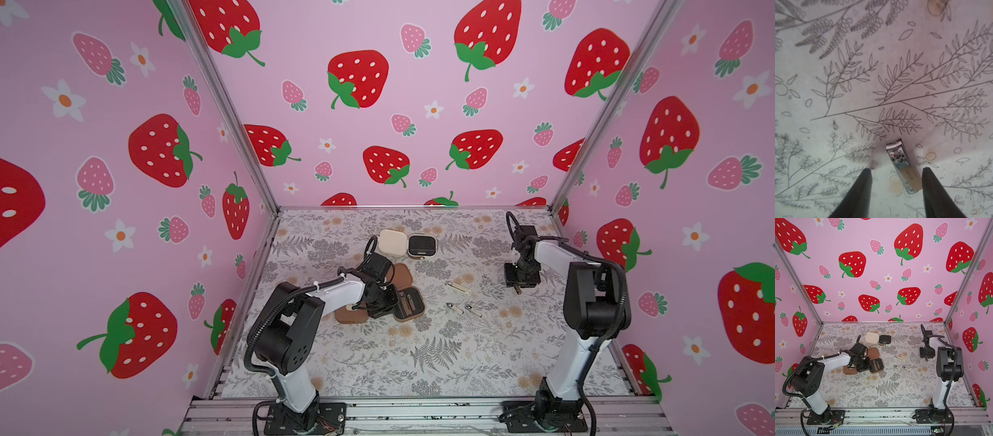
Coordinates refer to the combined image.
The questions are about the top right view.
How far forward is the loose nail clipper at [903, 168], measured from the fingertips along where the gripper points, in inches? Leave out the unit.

0.2

